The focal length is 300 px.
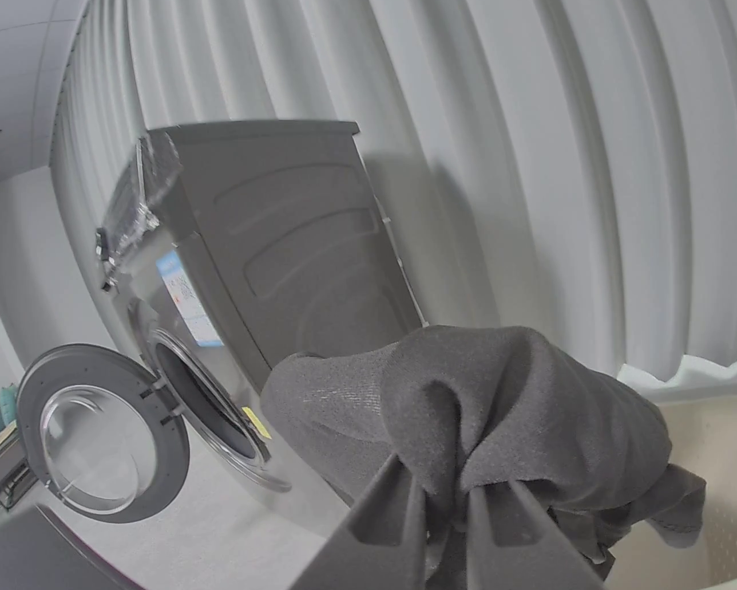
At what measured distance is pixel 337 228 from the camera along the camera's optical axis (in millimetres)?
494

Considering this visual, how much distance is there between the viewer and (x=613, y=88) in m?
0.369

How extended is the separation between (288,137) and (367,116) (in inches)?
13.05

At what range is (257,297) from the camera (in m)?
0.363

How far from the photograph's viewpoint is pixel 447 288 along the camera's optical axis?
798mm

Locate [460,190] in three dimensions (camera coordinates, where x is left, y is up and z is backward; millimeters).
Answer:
(-204, 240, -630)

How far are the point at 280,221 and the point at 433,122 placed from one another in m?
0.438

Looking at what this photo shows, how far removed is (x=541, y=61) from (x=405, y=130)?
357mm

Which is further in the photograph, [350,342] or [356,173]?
[356,173]

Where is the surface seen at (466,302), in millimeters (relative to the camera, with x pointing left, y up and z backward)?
(-271, -23, -799)

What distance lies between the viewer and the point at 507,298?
0.690m

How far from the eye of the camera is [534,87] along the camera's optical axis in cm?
45.7

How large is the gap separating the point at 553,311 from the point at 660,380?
37.6 centimetres

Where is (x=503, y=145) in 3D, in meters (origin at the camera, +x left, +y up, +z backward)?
(-0.296, 0.342, -0.579)

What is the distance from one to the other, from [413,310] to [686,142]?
27.58 inches

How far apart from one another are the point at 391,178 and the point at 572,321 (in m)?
0.595

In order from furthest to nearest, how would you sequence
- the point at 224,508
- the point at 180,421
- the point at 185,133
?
the point at 224,508 > the point at 180,421 > the point at 185,133

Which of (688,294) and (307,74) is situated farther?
(307,74)

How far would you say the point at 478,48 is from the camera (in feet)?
1.643

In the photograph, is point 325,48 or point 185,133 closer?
point 185,133

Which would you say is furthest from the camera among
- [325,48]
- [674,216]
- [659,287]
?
[325,48]

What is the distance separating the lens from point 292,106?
73.5 centimetres

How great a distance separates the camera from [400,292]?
0.628 m
